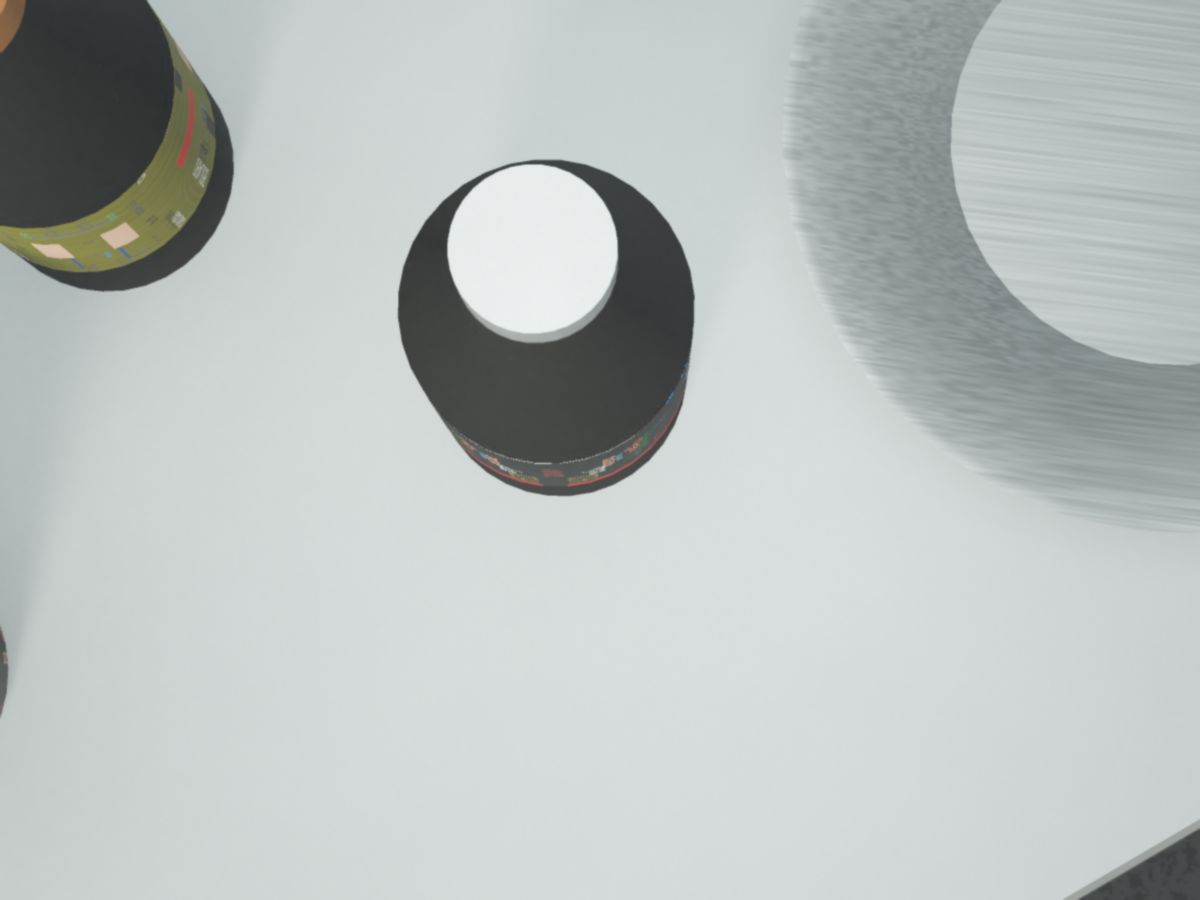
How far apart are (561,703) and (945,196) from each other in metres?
0.150

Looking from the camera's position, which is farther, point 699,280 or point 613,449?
point 699,280

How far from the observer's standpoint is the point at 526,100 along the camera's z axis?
0.907 meters

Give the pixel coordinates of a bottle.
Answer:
[550,324]

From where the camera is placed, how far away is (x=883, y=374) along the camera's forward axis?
0.886 metres

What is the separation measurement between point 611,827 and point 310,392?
0.411 feet

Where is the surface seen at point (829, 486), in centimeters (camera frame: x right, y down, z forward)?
(5.4, 0.9, 90.0)

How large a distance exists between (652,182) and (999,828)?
0.174 m

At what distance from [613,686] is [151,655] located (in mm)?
110

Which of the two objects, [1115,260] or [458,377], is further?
[1115,260]

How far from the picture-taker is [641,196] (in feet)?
2.508

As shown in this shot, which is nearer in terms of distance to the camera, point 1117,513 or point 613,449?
point 613,449

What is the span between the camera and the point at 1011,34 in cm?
90.3

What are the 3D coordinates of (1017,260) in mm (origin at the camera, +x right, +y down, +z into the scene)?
(99, -45, 899)

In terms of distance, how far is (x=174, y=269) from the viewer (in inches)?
35.52

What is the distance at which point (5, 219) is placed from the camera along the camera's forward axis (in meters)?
0.778

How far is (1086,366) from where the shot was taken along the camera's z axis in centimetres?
89.5

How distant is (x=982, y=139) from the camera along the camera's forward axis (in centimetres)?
90.1
